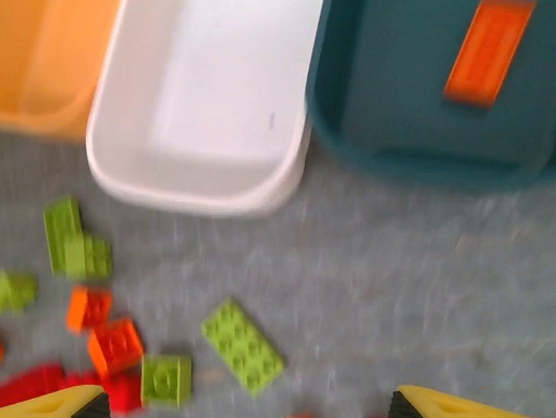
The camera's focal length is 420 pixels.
Does a rightward nudge carry the teal tub at x=404, y=123 away from the centre or toward the centre of the image? away from the centre
When adding a border on one side to centre the orange brick at x=489, y=48, which side gets the border, right or left? right
Reading the photo left to right like a line of English text, do you come to the orange brick at x=489, y=48 before or after the photo's centre? after
